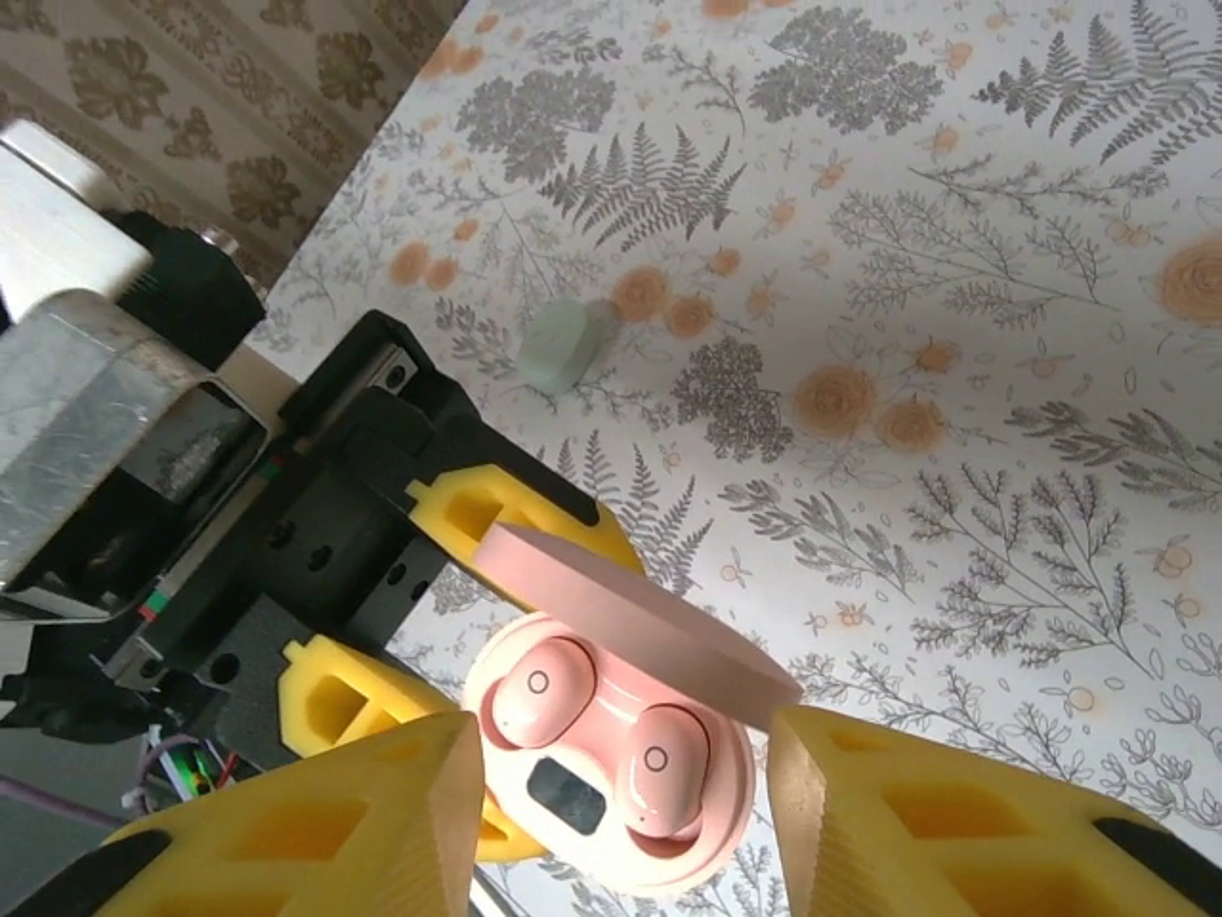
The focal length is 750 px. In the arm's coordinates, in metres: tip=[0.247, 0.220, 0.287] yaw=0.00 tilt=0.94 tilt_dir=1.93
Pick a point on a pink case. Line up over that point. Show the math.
Pink case: pixel (655, 648)
Spot straight below the gripper: (732, 752)
Offset right in the picture ≈ 0.001 m
Offset up in the picture ≈ 0.012 m
Picture right, in the arm's axes = (cos(yaw), sin(yaw)) = (cos(0.00), sin(0.00)) = (1.000, 0.000)
Picture up, in the arm's axes = (-sin(yaw), cos(yaw)) = (0.000, 1.000)
Move = offset right * picture right + offset up * picture up = 0.001 * (1.000, 0.000) + 0.012 * (0.000, 1.000) = (0.001, 0.012) m
Target = tip + move = (0.247, 0.220) + (0.001, 0.012) = (0.248, 0.232) m
Length of the move = sqrt(0.001^2 + 0.012^2) = 0.012 m
Lined up before the move (within 0.02 m)? 0.012 < 0.02, so yes
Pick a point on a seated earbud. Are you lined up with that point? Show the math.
Seated earbud: pixel (545, 692)
Spot straight below the gripper: (732, 752)
Offset right in the picture ≈ -0.031 m
Offset up in the picture ≈ 0.010 m
Picture right, in the arm's axes = (cos(yaw), sin(yaw)) = (cos(0.00), sin(0.00)) = (1.000, 0.000)
Picture up, in the arm's axes = (-sin(yaw), cos(yaw)) = (0.000, 1.000)
Move = offset right * picture right + offset up * picture up = -0.031 * (1.000, 0.000) + 0.010 * (0.000, 1.000) = (-0.031, 0.010) m
Target = tip + move = (0.247, 0.220) + (-0.031, 0.010) = (0.216, 0.230) m
Length of the move = sqrt((-0.031)^2 + 0.010^2) = 0.033 m
Lined up (within 0.02 m)? 0.033 >= 0.02, so no
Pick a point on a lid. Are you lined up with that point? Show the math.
Lid: pixel (613, 606)
Spot straight below the gripper: (732, 752)
Offset right in the picture ≈ -0.005 m
Offset up in the picture ≈ 0.019 m
Picture right, in the arm's axes = (cos(yaw), sin(yaw)) = (cos(0.00), sin(0.00)) = (1.000, 0.000)
Picture up, in the arm's axes = (-sin(yaw), cos(yaw)) = (0.000, 1.000)
Move = offset right * picture right + offset up * picture up = -0.005 * (1.000, 0.000) + 0.019 * (0.000, 1.000) = (-0.005, 0.019) m
Target = tip + move = (0.247, 0.220) + (-0.005, 0.019) = (0.242, 0.239) m
Length of the move = sqrt((-0.005)^2 + 0.019^2) = 0.01965 m
Lined up (within 0.02 m)? 0.01965 < 0.02, so yes
